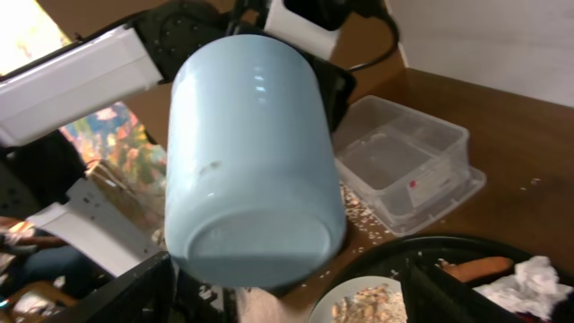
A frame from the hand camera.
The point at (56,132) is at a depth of 352 mm.
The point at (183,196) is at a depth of 84 mm.
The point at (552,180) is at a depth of 445 mm.
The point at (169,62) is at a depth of 254 mm.
